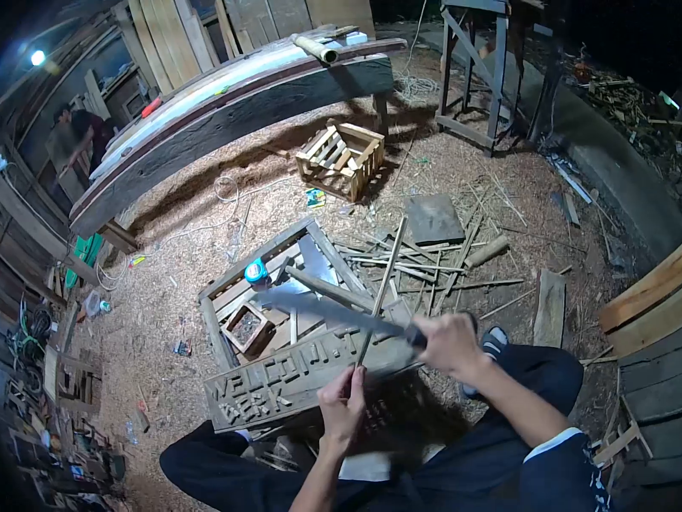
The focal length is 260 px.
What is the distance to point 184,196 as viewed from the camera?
1.393 meters

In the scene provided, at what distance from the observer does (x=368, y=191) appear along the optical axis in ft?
3.903

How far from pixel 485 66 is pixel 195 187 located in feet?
5.462

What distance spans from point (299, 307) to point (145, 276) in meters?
1.310

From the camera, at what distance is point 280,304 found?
60.6cm

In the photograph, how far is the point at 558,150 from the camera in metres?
1.227

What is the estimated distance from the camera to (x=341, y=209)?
1186mm

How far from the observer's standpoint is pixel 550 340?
0.669 metres

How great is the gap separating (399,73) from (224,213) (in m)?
1.792

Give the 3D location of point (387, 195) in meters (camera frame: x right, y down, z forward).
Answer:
(0.210, -0.279, 1.175)

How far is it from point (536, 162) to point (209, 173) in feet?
6.209

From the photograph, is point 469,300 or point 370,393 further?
point 469,300

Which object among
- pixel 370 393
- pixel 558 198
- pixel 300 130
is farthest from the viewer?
pixel 300 130

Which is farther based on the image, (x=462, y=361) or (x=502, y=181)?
(x=502, y=181)

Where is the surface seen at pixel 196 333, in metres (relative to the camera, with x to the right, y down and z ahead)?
(-0.656, 0.339, 1.019)

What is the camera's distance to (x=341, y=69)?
0.911m

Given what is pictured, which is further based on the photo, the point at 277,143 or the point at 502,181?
the point at 277,143

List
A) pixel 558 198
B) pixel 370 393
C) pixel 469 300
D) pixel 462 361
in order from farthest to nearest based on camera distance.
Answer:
pixel 558 198 → pixel 469 300 → pixel 370 393 → pixel 462 361

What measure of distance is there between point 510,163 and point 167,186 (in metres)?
2.102

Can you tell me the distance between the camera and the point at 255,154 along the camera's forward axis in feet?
4.554

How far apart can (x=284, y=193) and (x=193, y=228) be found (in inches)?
22.89

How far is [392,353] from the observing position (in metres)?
0.434

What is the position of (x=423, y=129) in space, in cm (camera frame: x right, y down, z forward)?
(47.9, -76.1, 139.1)
